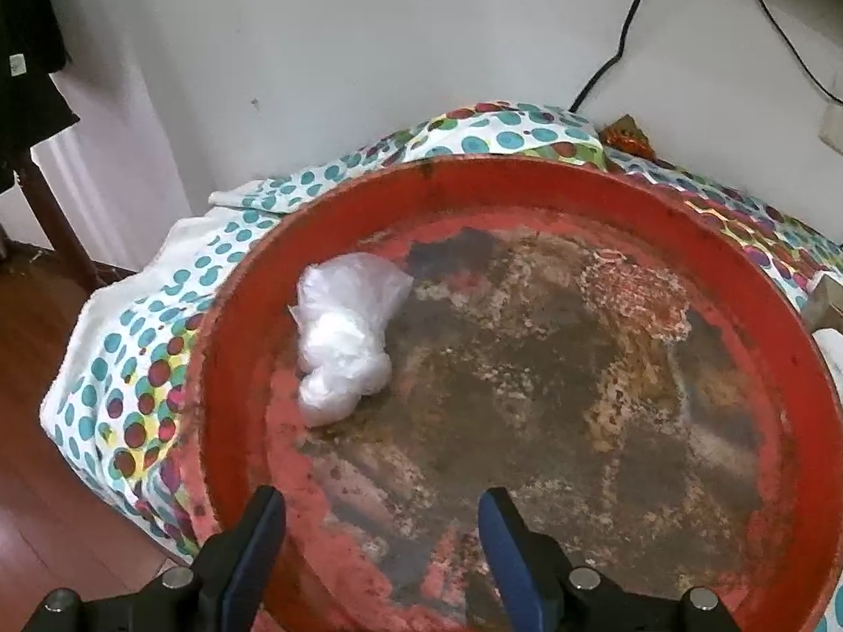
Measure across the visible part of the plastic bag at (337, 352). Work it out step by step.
Physical span ~ 7.4 cm
Endpoints: (321, 425), (361, 253)
Span in the image = sqrt((361 - 321)**2 + (425 - 253)**2) = 177 px
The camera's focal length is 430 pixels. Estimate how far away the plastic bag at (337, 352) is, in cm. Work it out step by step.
Distance = focal length * physical span / span in the image = 430 * 7.4 / 177 = 18.0 cm
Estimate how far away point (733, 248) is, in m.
0.190
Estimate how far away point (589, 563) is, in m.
0.137
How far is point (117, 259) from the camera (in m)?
1.127
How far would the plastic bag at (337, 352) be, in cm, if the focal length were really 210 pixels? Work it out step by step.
Distance = focal length * physical span / span in the image = 210 * 7.4 / 177 = 8.8 cm
